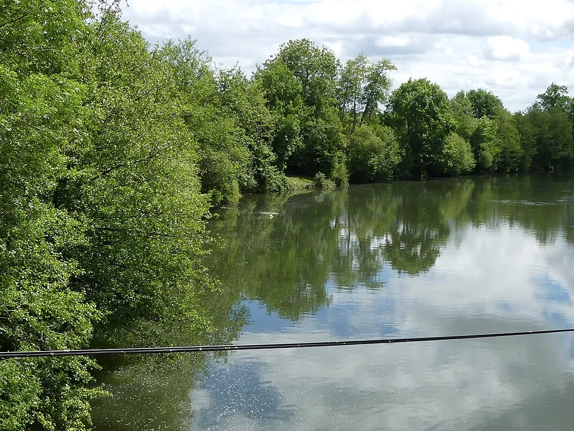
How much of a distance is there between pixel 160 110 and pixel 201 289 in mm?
4647

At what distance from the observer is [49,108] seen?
35.9ft

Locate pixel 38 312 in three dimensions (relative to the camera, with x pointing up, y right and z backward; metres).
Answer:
(-1.58, -4.01, -11.37)

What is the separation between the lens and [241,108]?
48.3m

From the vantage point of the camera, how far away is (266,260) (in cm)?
3038

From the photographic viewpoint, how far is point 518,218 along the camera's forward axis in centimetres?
4566

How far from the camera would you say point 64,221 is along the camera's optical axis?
1277cm

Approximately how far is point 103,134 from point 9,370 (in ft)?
19.4

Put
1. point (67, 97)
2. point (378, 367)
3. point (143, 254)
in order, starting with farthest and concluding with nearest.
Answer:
point (378, 367) → point (143, 254) → point (67, 97)

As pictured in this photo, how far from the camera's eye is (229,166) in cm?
4135

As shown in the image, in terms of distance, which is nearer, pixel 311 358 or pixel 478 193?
pixel 311 358

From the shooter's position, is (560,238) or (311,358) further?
(560,238)

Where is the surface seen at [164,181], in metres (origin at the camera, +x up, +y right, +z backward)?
(0.73, -2.64, -15.13)

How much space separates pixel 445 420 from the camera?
14011 millimetres

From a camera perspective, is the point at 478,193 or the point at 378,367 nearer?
the point at 378,367

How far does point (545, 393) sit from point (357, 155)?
178 ft

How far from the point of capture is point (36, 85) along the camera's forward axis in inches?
431

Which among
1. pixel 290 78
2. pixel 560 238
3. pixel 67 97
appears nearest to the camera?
pixel 67 97

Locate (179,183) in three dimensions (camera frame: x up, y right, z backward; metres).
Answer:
(0.81, -2.74, -17.95)

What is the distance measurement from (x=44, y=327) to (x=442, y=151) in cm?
7044

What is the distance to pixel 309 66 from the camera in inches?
2633

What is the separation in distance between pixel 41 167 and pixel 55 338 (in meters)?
2.84

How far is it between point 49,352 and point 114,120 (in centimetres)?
1155
